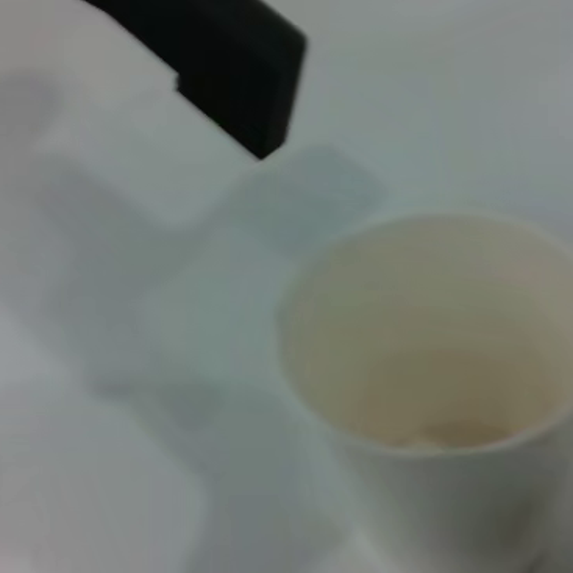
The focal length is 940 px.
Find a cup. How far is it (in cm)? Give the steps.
Pixel: (428, 317)
Endpoints: (370, 542), (489, 217)
Size in the image = √((489 − 370)² + (542 − 217)²) = 346 px
Actual size ≈ 9.4 cm
Distance from the camera = focal length × actual size ÷ size in the image = 940 × 9.4 ÷ 346 = 25.5 cm
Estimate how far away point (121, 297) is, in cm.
35.1
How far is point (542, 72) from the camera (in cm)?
40.2
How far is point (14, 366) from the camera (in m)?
0.34
